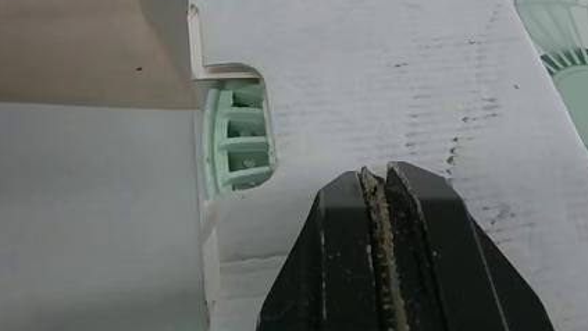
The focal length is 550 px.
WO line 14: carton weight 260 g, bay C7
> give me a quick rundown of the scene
Dark gripper jaws are over a scuffed white cardboard box with a cutout in it. Pale green ribbed plastic shows through the cutout, and there's a green spoked design at the upper right. A tan surface and a plain grey-white one are off to the left.
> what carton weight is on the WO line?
260 g
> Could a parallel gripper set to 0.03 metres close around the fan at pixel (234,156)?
Yes
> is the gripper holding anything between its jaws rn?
No, there's no object held between the jaws.
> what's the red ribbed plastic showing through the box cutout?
it's pale green, not red
